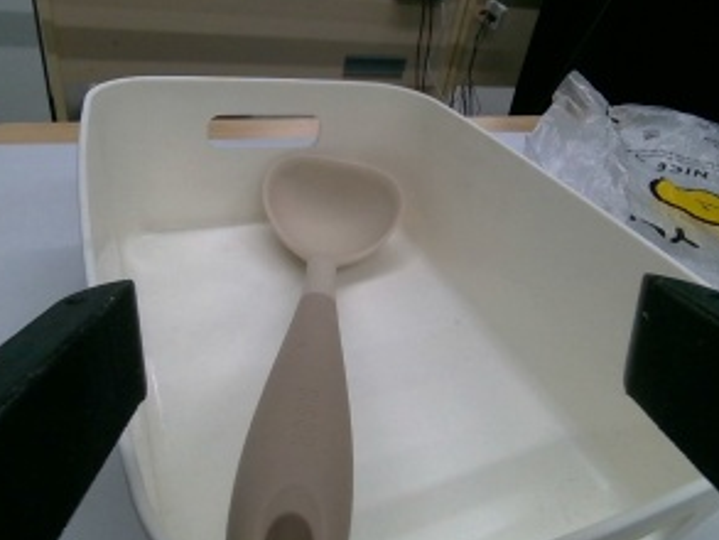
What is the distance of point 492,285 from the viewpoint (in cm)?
29.5

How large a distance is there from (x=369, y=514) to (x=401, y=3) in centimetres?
155.4

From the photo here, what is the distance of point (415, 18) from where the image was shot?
5.083 ft

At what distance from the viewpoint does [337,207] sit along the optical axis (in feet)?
1.099

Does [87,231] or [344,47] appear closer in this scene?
[87,231]

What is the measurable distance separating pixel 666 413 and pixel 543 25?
1.711m

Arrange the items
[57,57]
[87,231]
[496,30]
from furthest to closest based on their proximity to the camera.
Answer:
[496,30]
[57,57]
[87,231]

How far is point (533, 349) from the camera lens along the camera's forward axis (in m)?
0.271

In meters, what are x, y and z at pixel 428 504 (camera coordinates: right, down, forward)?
(0.026, 0.091, 0.208)

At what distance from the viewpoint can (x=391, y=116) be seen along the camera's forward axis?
0.338m

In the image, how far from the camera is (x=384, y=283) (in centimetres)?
32.1

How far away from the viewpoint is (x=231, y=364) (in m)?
0.246

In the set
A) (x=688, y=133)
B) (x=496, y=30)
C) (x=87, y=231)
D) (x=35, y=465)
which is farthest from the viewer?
(x=496, y=30)

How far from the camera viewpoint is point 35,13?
1.116 meters

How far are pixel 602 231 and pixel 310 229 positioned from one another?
16.3 cm

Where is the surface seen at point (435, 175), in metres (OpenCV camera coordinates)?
(0.046, -0.058, 0.330)

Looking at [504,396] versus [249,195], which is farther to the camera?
[249,195]

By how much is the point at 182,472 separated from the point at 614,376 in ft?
0.593

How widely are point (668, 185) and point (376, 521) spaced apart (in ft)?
1.461

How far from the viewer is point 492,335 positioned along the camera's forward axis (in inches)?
11.53

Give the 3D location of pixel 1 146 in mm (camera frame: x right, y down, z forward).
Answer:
(-266, -92, 376)

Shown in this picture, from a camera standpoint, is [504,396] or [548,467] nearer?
[548,467]

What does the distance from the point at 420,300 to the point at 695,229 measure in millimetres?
273
